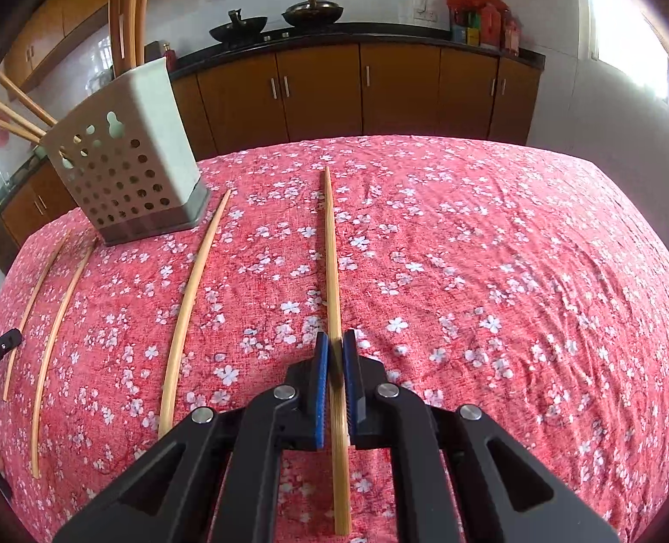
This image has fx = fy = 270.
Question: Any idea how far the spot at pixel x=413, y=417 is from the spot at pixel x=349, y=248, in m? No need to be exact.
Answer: about 0.12 m

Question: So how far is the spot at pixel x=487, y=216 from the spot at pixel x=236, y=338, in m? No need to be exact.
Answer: about 0.20 m

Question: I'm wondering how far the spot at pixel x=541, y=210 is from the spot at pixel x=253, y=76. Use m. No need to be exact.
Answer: about 1.23 m

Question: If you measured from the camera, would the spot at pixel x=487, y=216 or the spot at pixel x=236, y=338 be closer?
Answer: the spot at pixel x=236, y=338

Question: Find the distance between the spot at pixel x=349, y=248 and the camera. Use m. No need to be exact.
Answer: about 0.17 m

